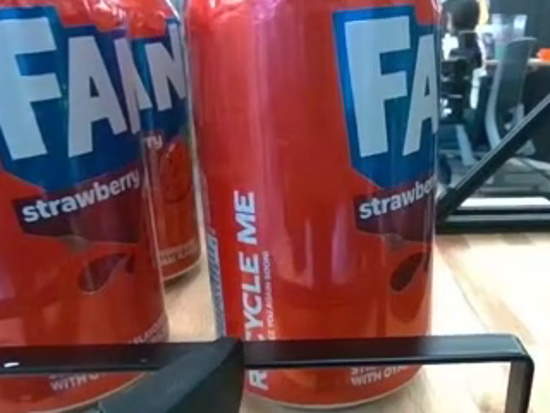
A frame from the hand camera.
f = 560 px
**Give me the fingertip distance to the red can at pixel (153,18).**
16.9 centimetres

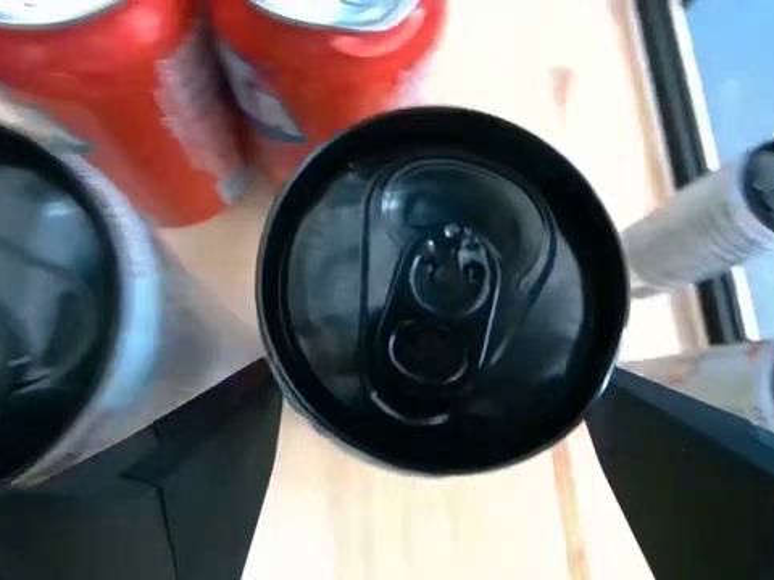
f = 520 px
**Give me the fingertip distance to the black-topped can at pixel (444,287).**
2.5 centimetres

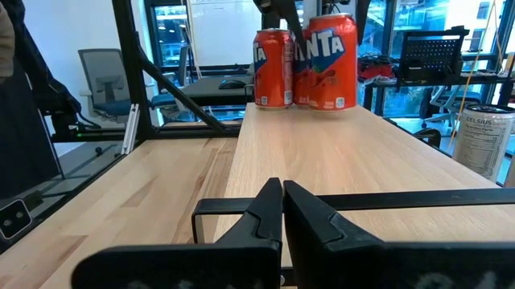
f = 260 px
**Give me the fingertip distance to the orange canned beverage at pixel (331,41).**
26.7 centimetres

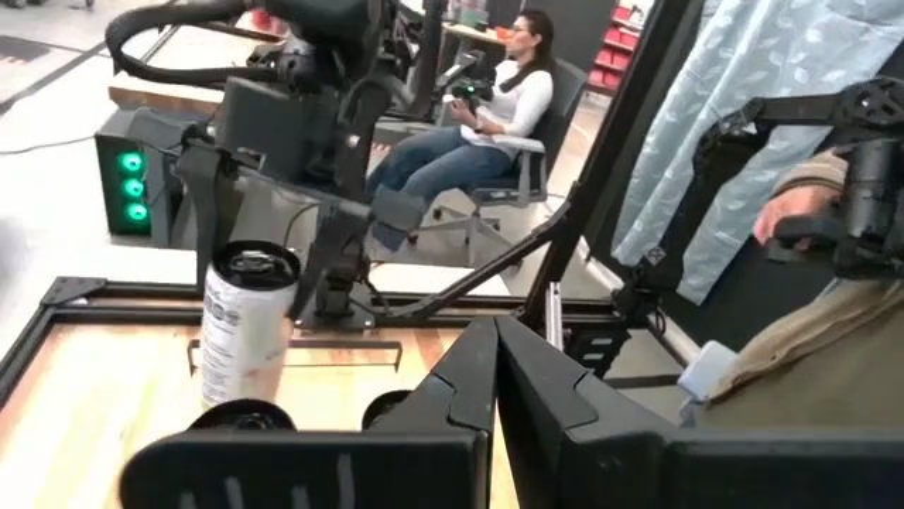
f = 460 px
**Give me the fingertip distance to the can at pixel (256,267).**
22.4 centimetres

